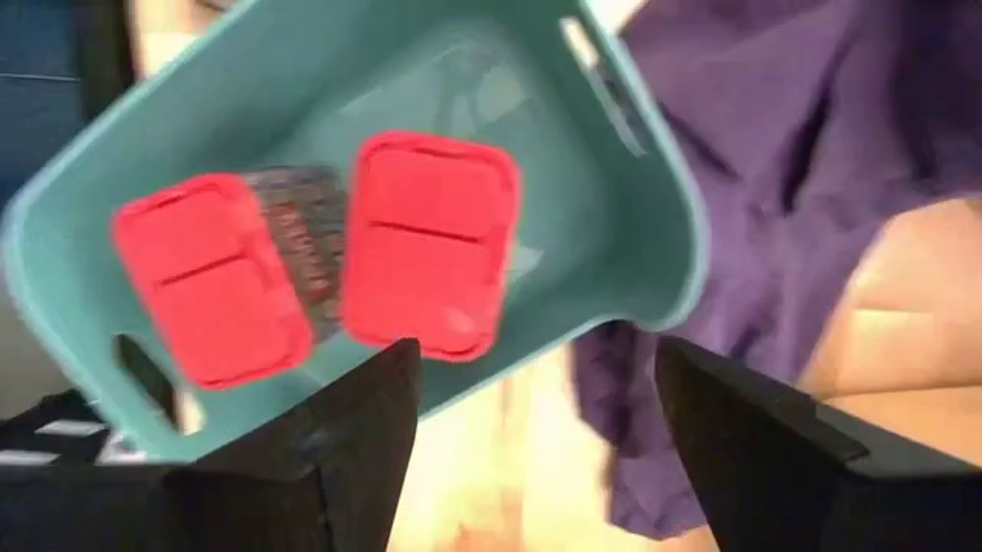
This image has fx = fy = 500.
How far does the TCP still need to travel forward to reach the level of the purple cloth seen at <767, 138>, in inches? Approximately 2.6 inches
Is the purple cloth seen at <767, 138> leftward or rightward of the gripper? Right
From the hand camera, give the purple cloth seen at <767, 138>'s vertical offset from the gripper centerline. Give it in inches. 1.6 inches up
